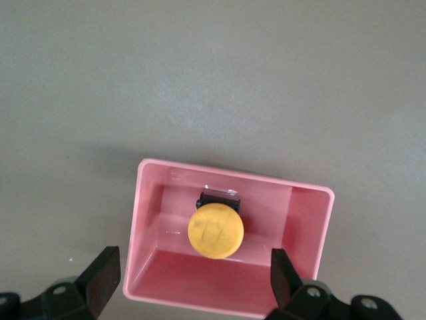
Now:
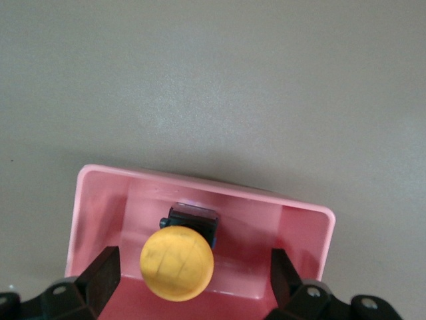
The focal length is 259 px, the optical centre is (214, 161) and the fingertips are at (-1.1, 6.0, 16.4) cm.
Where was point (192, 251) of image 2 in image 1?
[228, 221]
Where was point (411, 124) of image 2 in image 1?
[398, 119]
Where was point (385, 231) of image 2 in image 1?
[377, 208]
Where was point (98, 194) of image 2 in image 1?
[148, 183]
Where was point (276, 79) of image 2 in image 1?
[285, 84]
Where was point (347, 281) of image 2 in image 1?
[346, 250]
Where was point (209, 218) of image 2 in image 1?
[233, 199]
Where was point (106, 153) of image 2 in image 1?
[145, 149]
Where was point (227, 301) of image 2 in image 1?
[244, 268]
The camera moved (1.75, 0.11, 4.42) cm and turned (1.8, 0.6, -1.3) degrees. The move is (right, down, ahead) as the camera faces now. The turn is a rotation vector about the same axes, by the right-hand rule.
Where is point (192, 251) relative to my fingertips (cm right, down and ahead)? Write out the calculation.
In image 1: (228, 221)
Lens distortion: small
With the camera's turn undone = (228, 221) rotated by (-1.8, -0.6, 1.3) degrees = (224, 230)
Disparity in x = 224 - 192 = 32 px
Pixels from centre = 224 - 214 = 10 px
Depth = (focal length * move right - pixels from centre * move ahead) / disparity = (259 * 1.75 - 10 * 4.42) / 32 = (453.25 - 44.2) / 32 = 409.05 / 32 = 12.8 cm
Right of the camera = (x - centre x) * depth / focal length = (192 - 214) * 12.8 / 259 = -1.1 cm
Down from the camera = (y - centre y) * depth / focal length = (251 - 161) * 12.8 / 259 = 4.4 cm
Offset = (right, down, depth) - fingertips = (-1.1, 4.4, 12.8) - (-1.1, 6.0, 16.4) = (0.0, -1.6, -3.6) cm
Between the fingers? no
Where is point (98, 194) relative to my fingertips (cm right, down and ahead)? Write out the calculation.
In image 1: (148, 183)
Lens distortion: small
With the camera's turn undone = (148, 183) rotated by (-1.8, -0.6, 1.3) degrees = (144, 190)
Disparity in x = 144 - 98 = 46 px
Pixels from centre = 144 - 214 = -70 px
Depth = (focal length * move right - pixels from centre * move ahead) / disparity = (259 * 1.75 - (-70) * 4.42) / 46 = (453.25 - (-309.4)) / 46 = 762.65 / 46 = 16.6 cm
Right of the camera = (x - centre x) * depth / focal length = (98 - 214) * 16.6 / 259 = -7.4 cm
Down from the camera = (y - centre y) * depth / focal length = (194 - 161) * 16.6 / 259 = 2.1 cm
Offset = (right, down, depth) - fingertips = (-7.4, 2.1, 16.6) - (-1.1, 6.0, 16.4) = (-6.3, -3.9, 0.2) cm
Between the fingers? no
